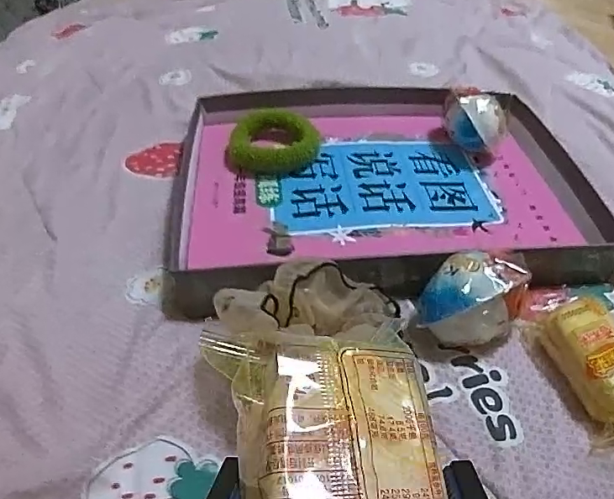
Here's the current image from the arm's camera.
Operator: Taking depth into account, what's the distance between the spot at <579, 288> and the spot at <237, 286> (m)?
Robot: 0.228
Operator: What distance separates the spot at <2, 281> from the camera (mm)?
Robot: 318
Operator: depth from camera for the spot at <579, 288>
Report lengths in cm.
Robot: 32.1
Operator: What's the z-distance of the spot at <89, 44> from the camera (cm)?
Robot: 65.1
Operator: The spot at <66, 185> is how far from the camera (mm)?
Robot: 404
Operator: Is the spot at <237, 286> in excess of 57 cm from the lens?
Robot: Nope
